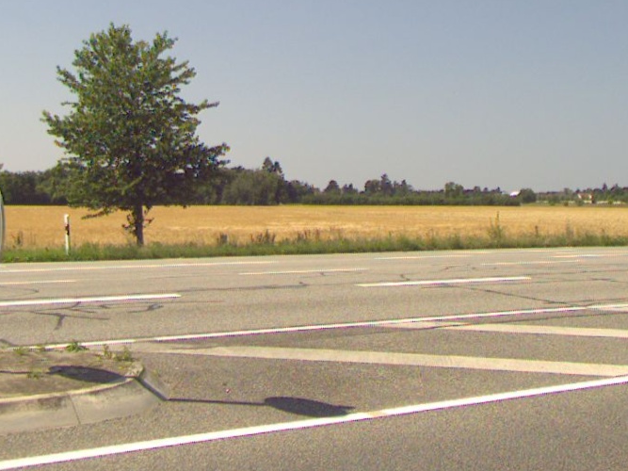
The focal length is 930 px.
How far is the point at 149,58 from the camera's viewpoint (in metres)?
30.8

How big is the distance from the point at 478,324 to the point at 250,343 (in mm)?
2648

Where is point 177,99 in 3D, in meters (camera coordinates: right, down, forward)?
(-4.73, -4.50, 31.40)

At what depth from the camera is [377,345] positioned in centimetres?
811

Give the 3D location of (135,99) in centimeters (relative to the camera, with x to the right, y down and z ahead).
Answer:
(-587, -424, 2959)

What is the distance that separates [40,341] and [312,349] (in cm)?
225

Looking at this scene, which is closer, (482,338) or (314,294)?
(482,338)

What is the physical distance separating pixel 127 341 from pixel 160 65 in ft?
80.7

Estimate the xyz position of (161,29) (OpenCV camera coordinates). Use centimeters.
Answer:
(-523, -673, 3088)

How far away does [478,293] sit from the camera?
1197 cm

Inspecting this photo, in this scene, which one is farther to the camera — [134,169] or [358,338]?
[134,169]

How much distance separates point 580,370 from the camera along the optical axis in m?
7.36

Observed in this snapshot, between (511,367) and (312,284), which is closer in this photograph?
(511,367)

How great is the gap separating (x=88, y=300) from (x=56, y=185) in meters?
23.0

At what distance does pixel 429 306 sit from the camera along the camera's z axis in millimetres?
10550

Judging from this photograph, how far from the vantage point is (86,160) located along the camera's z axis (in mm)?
29787

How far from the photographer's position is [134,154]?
30.0 meters

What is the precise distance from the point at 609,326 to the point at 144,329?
466 centimetres

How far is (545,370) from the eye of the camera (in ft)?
24.3

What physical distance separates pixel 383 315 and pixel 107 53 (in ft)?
72.8

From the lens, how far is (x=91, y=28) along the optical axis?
3152 centimetres

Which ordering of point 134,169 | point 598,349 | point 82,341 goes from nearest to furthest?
1. point 82,341
2. point 598,349
3. point 134,169

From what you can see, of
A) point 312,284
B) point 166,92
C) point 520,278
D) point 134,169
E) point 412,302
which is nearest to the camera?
point 412,302
